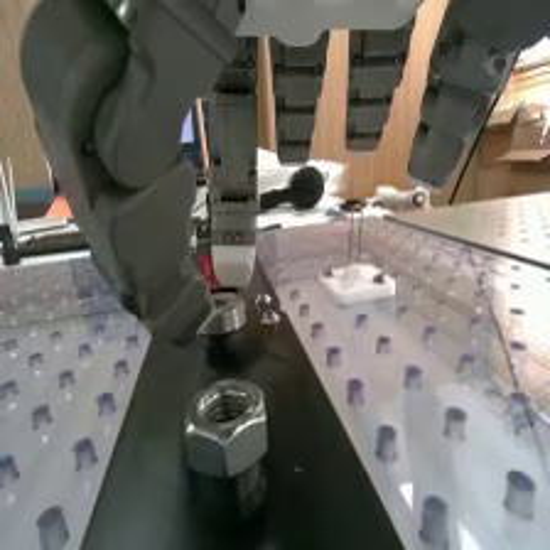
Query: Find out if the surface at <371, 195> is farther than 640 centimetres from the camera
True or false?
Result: false
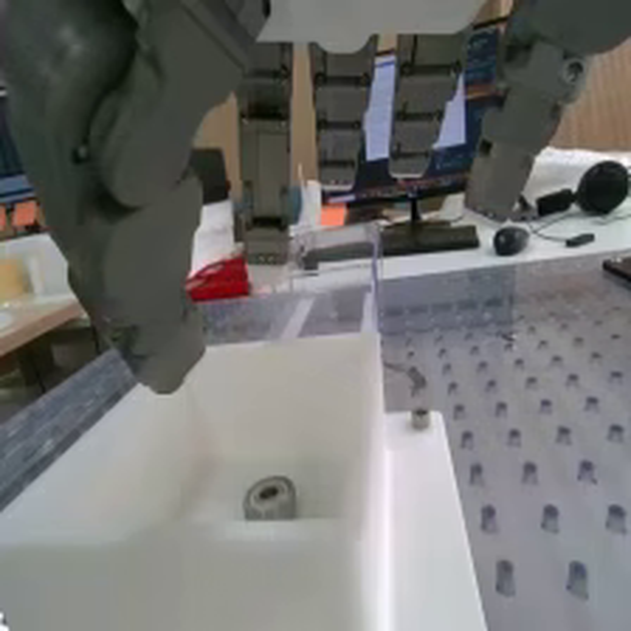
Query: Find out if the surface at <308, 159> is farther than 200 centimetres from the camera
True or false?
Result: true
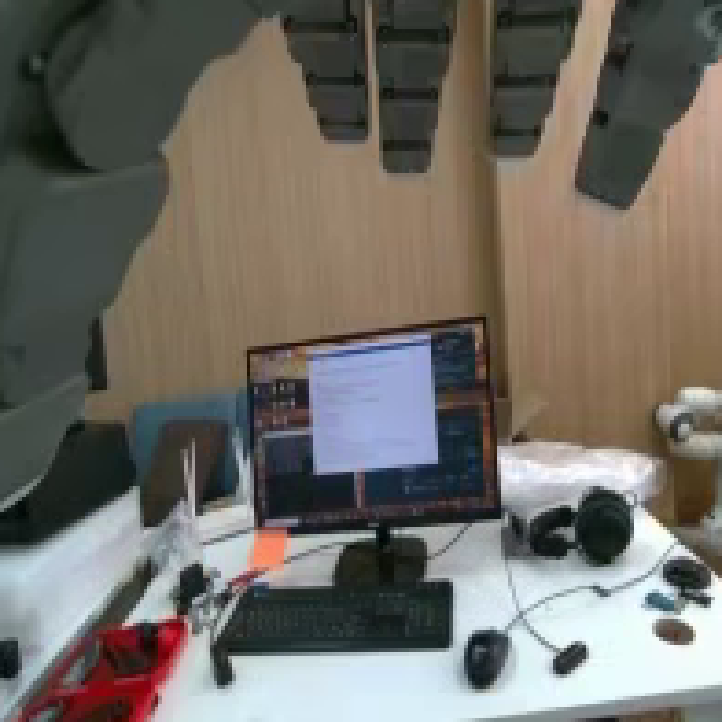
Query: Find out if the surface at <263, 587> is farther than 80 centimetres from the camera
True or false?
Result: true
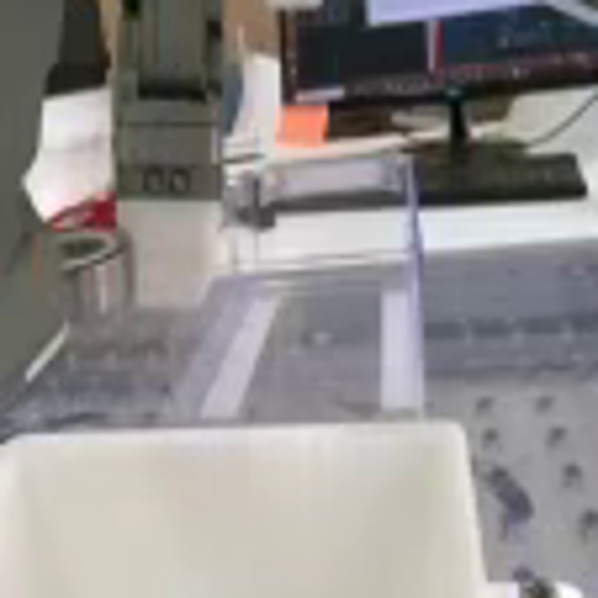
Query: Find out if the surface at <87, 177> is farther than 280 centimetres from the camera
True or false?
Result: false
